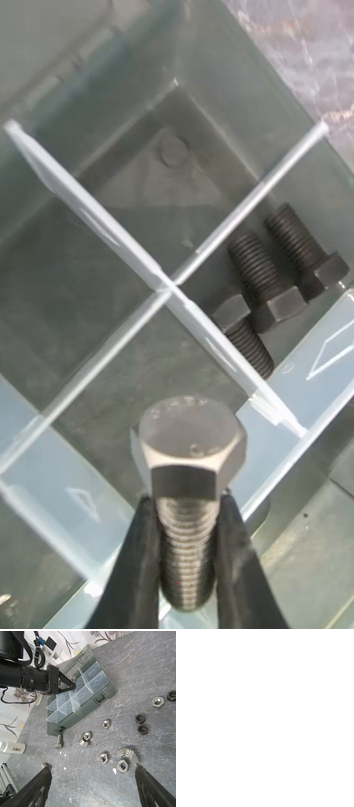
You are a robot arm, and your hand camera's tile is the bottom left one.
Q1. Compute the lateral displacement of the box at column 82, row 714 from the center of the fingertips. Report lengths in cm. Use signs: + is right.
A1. -3.2

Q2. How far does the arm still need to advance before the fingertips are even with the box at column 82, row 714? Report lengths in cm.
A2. 25.0

